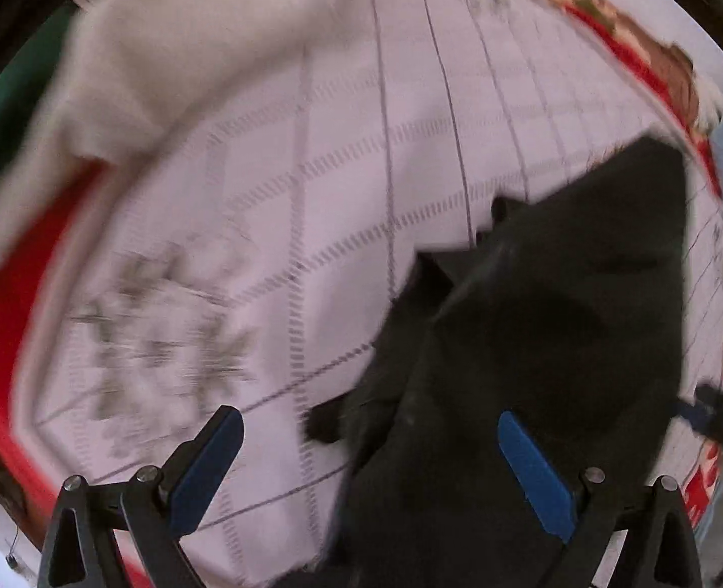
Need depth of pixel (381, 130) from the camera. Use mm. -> 252 millimetres
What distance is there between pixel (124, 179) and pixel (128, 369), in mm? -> 173 millimetres
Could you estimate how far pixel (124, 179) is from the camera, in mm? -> 214 millimetres
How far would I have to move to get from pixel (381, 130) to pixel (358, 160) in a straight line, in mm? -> 40 millimetres
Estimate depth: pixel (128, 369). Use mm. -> 207 millimetres
